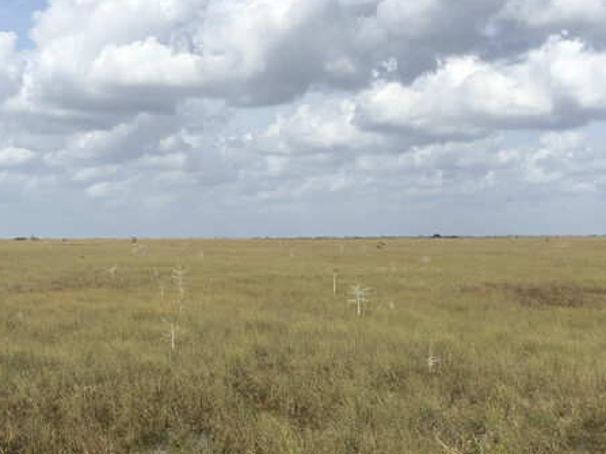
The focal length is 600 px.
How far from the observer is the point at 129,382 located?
37.5ft

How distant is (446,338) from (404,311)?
5072 millimetres

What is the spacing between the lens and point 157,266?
135 feet

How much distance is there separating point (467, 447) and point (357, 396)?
2721mm

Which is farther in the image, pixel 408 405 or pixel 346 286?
pixel 346 286

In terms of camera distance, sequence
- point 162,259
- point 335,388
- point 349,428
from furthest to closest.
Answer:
point 162,259
point 335,388
point 349,428

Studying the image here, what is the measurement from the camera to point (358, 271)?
3687 cm

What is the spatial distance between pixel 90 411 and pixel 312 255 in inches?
1887

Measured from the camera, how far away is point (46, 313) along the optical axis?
1942 centimetres

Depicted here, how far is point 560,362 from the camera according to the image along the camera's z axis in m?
13.6

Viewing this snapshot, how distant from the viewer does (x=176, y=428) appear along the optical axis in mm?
9532

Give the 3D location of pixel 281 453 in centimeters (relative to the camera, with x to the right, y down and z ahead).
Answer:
(-29, 294, 751)

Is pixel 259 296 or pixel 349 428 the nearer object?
pixel 349 428

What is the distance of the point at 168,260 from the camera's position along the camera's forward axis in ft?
157

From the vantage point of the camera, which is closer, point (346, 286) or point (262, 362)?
point (262, 362)

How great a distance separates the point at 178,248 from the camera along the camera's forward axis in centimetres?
7553

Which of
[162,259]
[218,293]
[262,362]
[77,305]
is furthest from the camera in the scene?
[162,259]

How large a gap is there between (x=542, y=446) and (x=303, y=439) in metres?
3.53

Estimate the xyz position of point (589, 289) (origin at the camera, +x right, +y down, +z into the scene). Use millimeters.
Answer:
(12445, 2936, 28207)

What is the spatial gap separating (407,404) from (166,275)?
25353 mm

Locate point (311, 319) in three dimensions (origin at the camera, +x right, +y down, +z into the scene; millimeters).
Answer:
(197, 2945, 18767)

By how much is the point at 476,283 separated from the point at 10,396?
78.1ft

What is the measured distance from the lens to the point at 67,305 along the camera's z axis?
21186 mm
